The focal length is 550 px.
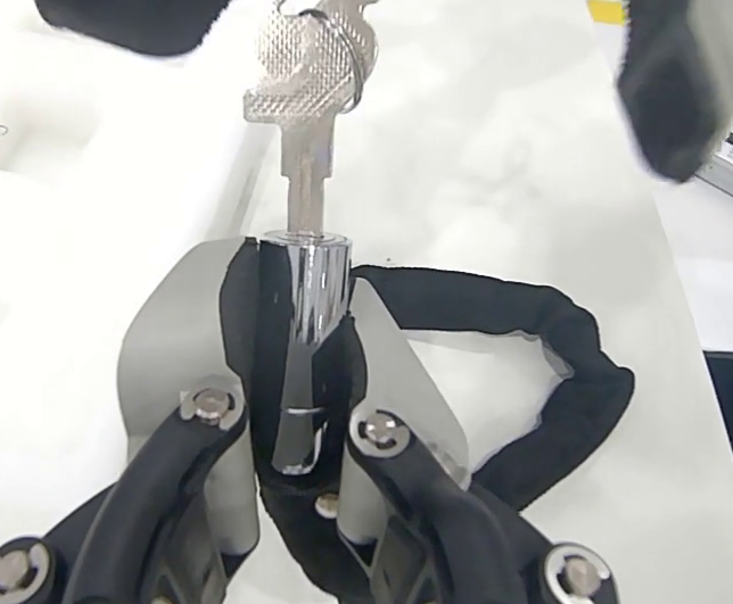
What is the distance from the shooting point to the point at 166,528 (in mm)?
73

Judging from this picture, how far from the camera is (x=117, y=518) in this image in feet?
0.235

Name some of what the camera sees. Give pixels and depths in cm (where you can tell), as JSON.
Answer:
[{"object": "table", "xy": [561, 91], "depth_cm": 39.6}, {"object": "lock cylinder", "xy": [312, 316], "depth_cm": 11.5}, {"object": "key", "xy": [312, 56]}]

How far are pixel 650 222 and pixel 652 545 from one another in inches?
7.47

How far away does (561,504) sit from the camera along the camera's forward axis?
0.839 feet

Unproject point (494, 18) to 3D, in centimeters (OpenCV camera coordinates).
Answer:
(9.8, -21.7, 42.3)

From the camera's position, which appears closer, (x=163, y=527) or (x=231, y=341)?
(x=163, y=527)

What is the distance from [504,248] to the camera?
319 mm

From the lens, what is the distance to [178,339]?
0.321 ft

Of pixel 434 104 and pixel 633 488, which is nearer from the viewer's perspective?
pixel 633 488

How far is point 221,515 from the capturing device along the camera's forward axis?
0.287 feet

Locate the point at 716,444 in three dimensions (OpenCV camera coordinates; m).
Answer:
(0.173, 0.070, 0.287)

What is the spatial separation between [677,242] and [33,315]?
123.4 centimetres

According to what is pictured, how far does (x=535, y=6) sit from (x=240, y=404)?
0.458 meters

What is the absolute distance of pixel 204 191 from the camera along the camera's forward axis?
24.8 centimetres

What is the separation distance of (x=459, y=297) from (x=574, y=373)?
66mm

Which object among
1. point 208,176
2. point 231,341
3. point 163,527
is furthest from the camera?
point 208,176

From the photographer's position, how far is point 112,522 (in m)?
0.071
